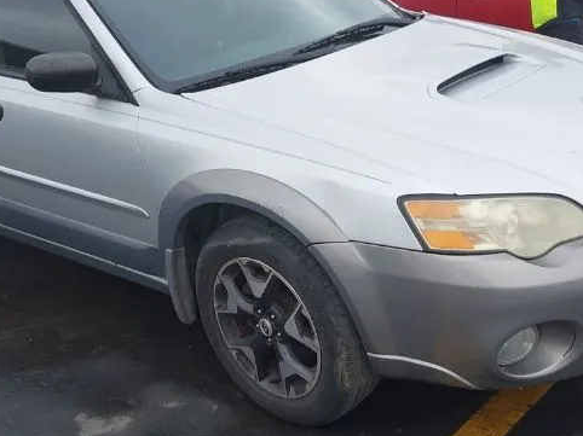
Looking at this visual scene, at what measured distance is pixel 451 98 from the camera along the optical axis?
315 cm

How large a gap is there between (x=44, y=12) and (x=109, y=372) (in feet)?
4.93

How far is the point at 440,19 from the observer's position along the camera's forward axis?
13.8 feet

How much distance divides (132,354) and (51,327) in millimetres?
525

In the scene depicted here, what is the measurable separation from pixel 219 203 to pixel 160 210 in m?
0.28

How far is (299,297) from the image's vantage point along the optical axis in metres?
2.94

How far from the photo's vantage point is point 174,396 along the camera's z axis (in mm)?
3478

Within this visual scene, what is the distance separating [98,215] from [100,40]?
684 mm

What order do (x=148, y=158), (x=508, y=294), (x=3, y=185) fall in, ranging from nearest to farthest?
(x=508, y=294), (x=148, y=158), (x=3, y=185)

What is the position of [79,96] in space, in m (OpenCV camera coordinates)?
(-0.83, -0.47, 3.51)

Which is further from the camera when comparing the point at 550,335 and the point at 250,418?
the point at 250,418

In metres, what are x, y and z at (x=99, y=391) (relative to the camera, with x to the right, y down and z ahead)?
(-0.75, 0.68, 3.56)

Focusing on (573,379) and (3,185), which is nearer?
(573,379)

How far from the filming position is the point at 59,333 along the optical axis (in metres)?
4.06

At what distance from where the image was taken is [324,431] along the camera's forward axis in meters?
3.17

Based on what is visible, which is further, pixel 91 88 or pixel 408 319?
pixel 91 88

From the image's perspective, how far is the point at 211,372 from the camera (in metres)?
3.63

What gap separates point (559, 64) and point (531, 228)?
1130 millimetres

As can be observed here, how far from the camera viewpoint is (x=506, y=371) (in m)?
2.76

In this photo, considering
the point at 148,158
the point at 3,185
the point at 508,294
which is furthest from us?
the point at 3,185

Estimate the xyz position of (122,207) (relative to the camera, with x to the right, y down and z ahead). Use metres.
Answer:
(-0.64, -0.04, 3.45)

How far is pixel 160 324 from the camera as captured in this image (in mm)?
4073

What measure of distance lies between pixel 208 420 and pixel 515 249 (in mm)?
1310
